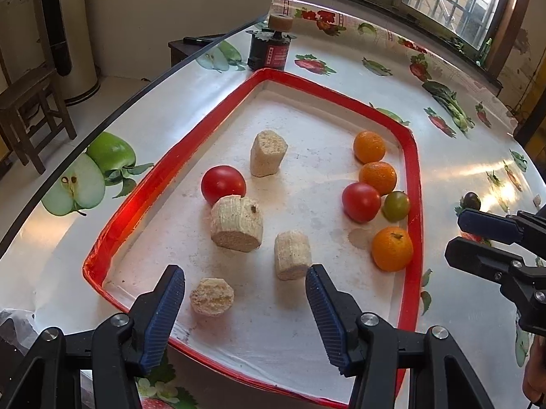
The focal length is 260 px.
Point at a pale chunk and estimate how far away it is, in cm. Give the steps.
Position in the image: (269, 146)
Edge pixels: (257, 176), (275, 132)
Size in the image = √((275 − 257)² + (176 − 132)²) = 48 px
Actual size ≈ 4.0 cm
Depth = focal length × actual size ÷ size in the image = 260 × 4.0 ÷ 48 = 21.7 cm
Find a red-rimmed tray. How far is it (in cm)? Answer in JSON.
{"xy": [265, 343], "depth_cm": 14.0}
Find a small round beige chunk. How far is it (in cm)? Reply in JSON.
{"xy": [212, 299], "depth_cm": 13.6}
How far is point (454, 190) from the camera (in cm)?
25.2
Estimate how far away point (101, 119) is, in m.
1.375
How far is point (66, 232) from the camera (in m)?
0.156
